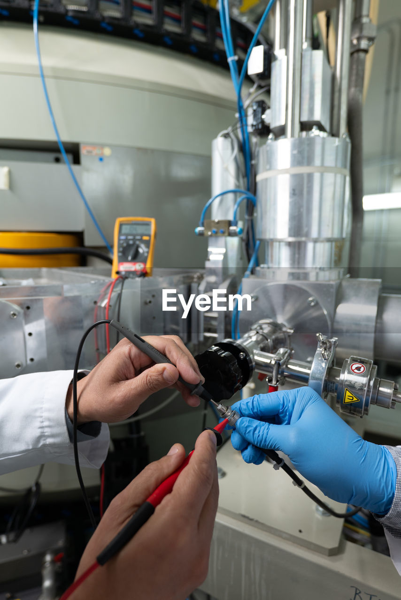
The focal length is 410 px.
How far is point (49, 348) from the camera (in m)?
0.668
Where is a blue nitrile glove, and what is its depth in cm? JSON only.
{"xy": [316, 447], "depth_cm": 47.3}
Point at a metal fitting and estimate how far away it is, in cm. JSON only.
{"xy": [321, 363], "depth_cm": 50.9}
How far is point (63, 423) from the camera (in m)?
0.564
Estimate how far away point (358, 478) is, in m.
0.473
